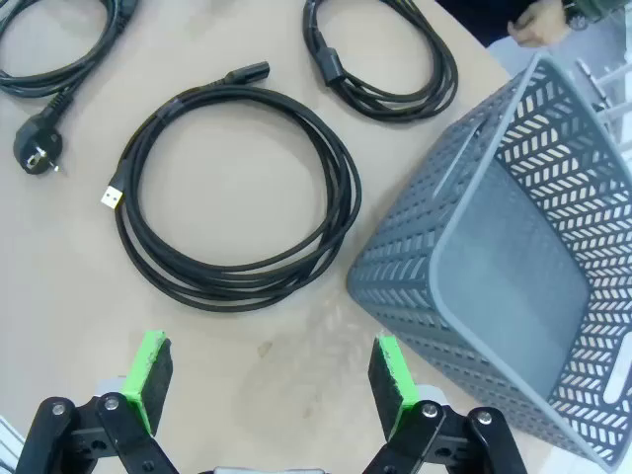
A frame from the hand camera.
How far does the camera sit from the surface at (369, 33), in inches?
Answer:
Approximately 12.0 in.
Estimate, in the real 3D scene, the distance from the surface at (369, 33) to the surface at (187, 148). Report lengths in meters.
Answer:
Approximately 0.207 m.
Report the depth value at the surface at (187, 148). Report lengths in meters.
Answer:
Approximately 0.245 m.
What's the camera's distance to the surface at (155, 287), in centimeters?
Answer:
Approximately 22.9 cm.
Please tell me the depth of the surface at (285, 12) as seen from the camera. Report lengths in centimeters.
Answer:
Approximately 28.1 cm.
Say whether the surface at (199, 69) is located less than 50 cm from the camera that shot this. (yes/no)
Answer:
Yes.
